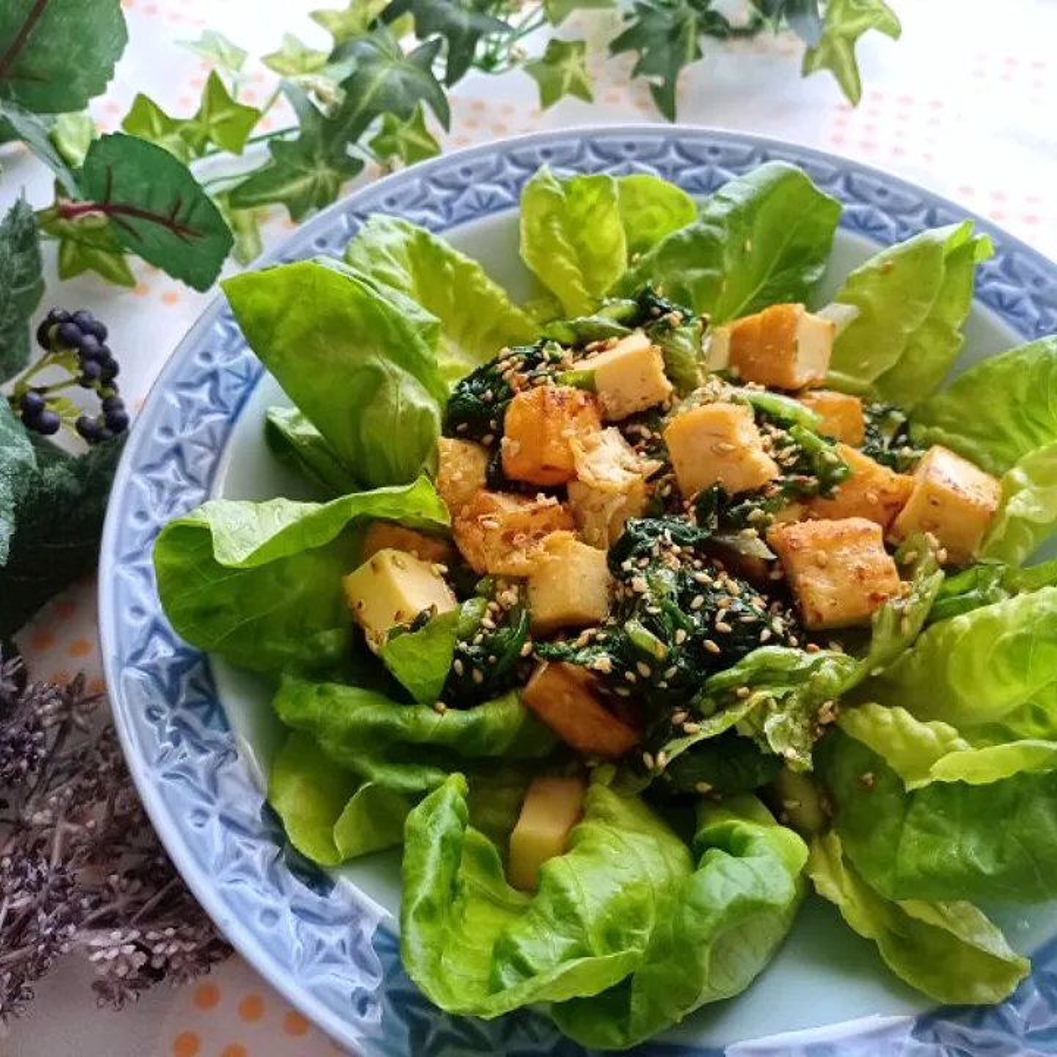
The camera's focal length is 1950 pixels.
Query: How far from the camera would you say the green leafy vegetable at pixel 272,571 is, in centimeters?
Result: 51.0 centimeters
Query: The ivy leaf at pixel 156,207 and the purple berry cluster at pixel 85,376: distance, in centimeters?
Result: 5.5 centimeters
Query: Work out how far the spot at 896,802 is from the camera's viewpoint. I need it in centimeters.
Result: 49.6 centimeters
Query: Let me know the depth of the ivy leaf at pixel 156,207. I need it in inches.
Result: 23.1 inches
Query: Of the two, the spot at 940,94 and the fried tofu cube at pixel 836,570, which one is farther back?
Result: The spot at 940,94
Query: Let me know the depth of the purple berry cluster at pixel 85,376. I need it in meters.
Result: 0.581 meters
